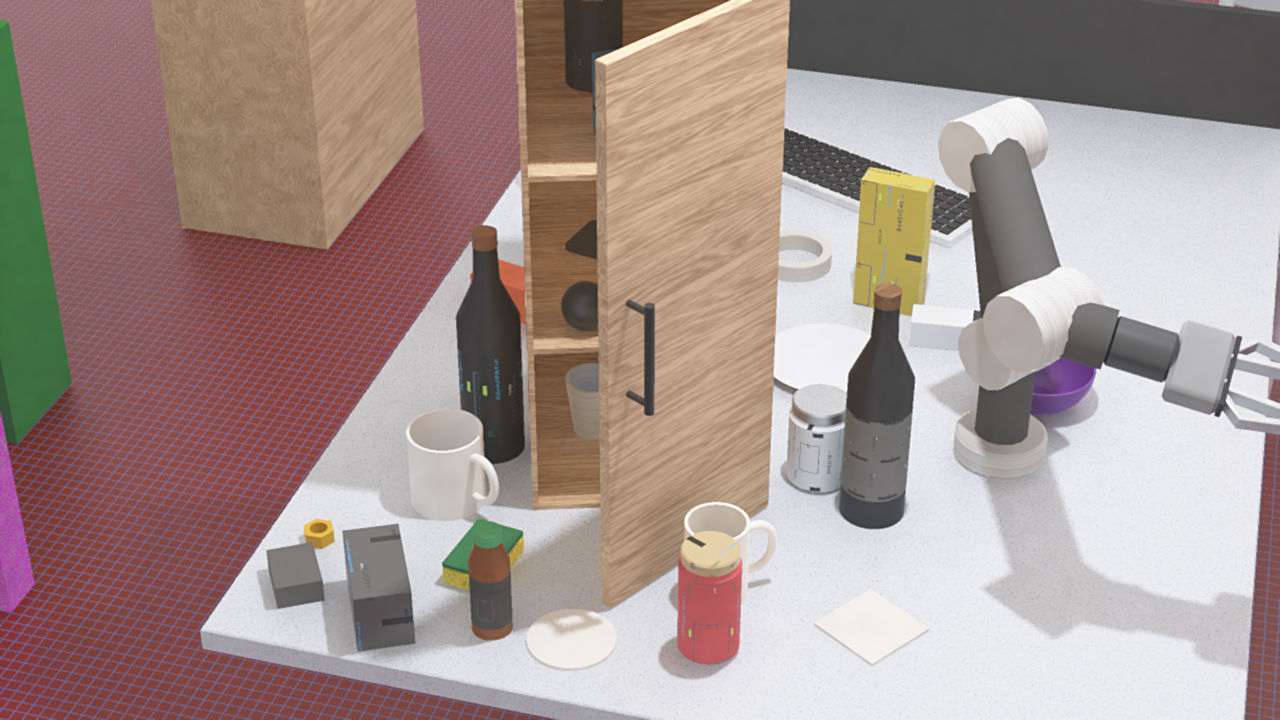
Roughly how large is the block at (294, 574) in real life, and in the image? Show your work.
Real size ≈ 5.3 cm
Edge pixels: (271, 579), (319, 570)
Size in pixels = √((319 − 271)² + (579 − 570)²) = 49 px
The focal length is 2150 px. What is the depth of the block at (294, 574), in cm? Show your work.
Distance from the camera = focal length × real size / size in pixels = 2150 × 5.3 / 49 = 232.6 cm
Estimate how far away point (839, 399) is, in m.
2.507
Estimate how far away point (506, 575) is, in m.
2.285
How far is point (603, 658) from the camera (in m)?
2.291
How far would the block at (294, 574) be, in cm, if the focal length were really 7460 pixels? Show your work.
Distance from the camera = focal length × real size / size in pixels = 7460 × 5.3 / 49 = 806.9 cm
